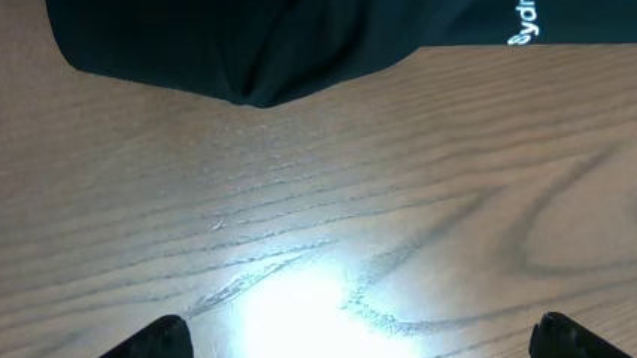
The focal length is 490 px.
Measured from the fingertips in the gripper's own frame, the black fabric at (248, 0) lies 50 mm to the left, 45 mm up and 150 mm forward.
